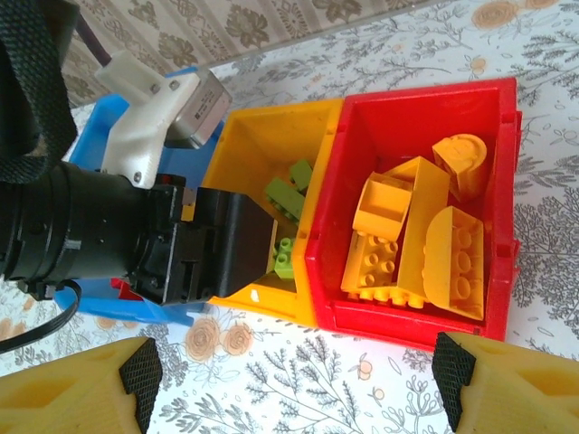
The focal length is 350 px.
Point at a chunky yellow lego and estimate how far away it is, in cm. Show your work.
Position in the image: (453, 252)
Opposite edges: (453, 207), (453, 312)
Apparent size = 312 − 207 = 105 px
Physical size ≈ 6.4 cm
Distance from the camera = focal length × physical size / apparent size = 350 × 6.4 / 105 = 21.3 cm
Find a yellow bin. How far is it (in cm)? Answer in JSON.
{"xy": [264, 139], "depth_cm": 35.1}
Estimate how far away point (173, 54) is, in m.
0.589
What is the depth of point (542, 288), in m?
0.238
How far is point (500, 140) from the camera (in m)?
0.216
